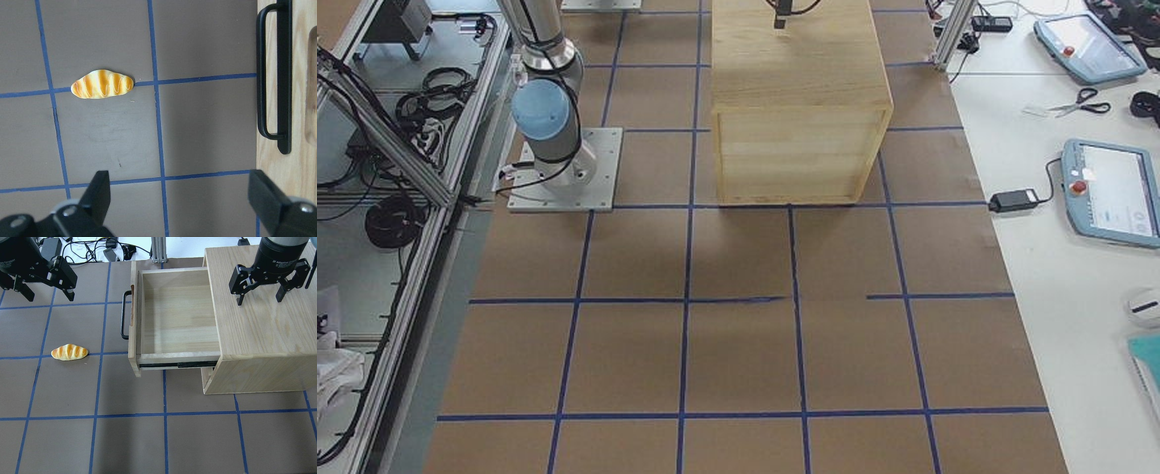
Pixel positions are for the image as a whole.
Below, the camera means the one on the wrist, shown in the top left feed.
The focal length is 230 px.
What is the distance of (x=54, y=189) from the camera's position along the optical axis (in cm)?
57.6

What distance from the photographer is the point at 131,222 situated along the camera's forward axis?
0.600m

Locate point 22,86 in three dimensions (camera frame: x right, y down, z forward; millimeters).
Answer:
(-319, -71, 526)

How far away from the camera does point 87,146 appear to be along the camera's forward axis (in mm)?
557

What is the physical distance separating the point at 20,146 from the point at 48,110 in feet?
0.367

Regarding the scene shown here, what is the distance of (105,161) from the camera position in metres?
0.565

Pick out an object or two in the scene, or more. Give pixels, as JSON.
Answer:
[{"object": "handle", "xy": [262, 74]}]

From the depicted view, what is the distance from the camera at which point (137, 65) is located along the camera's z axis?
1.715 ft

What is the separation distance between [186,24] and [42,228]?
0.494 meters

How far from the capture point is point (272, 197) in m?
0.112

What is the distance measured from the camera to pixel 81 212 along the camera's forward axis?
0.098m

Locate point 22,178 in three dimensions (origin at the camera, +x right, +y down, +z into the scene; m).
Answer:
(-0.345, 0.149, 0.569)

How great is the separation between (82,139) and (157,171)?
0.646 ft

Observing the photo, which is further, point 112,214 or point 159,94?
point 112,214

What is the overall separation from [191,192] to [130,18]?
43.9cm

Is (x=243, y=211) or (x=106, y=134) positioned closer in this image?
(x=106, y=134)

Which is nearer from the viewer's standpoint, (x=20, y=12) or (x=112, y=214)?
(x=20, y=12)

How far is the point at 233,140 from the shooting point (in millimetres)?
563
